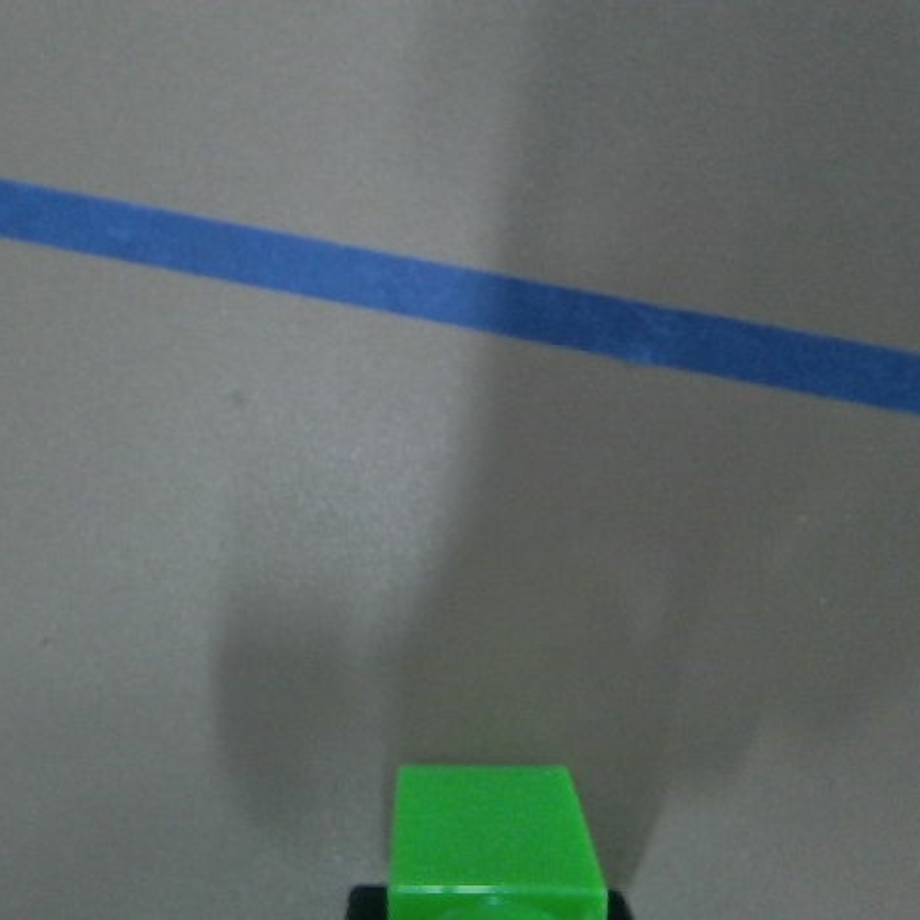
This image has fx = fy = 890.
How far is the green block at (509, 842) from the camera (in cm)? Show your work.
Real size ≈ 3.0 cm
Endpoints: (393, 842), (591, 842)
Size in the image = 591 - 393 = 198 px
Distance from the camera = focal length × real size / size in the image = 890 × 3.0 / 198 = 13.5 cm
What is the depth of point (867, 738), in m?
0.158
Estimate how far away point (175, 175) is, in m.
0.155
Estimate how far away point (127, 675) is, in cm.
16.7
